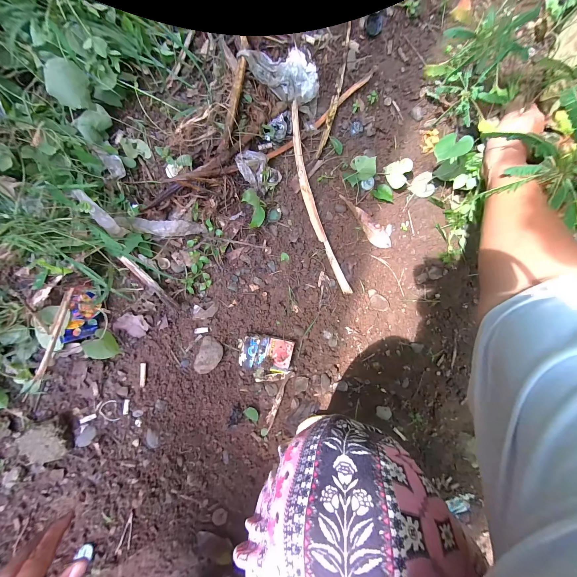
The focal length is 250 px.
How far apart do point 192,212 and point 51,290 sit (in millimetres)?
225

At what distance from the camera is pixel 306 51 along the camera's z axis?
0.43 metres

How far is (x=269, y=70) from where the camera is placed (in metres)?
0.41

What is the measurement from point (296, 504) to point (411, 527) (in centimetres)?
6.5

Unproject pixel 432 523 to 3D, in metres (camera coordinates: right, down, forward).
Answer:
(0.091, 0.148, 0.161)

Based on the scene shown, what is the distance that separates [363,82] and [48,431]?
77.5 cm

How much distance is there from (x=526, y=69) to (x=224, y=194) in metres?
0.62

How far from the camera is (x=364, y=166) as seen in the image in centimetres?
41.7

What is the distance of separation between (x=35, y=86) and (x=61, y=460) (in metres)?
0.58

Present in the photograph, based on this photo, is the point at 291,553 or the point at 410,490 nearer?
the point at 291,553

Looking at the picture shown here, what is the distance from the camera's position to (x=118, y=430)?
17.43 inches

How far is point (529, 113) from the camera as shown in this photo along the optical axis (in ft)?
1.21

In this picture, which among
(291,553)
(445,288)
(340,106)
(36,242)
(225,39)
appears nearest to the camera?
(291,553)

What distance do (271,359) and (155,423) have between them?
0.754 feet

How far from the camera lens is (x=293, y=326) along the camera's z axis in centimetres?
47.5

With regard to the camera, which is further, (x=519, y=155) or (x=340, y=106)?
(x=340, y=106)

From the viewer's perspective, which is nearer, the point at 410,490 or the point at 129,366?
the point at 410,490

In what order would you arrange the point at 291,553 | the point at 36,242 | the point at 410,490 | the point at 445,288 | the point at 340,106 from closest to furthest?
the point at 291,553
the point at 410,490
the point at 36,242
the point at 340,106
the point at 445,288

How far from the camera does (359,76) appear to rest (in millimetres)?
459

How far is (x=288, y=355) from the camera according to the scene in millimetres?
463

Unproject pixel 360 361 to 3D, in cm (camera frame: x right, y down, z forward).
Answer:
(13.9, 14.1, 49.5)

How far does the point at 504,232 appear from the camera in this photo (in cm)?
30.2

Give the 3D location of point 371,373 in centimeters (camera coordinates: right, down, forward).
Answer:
(16.3, 16.7, 50.2)
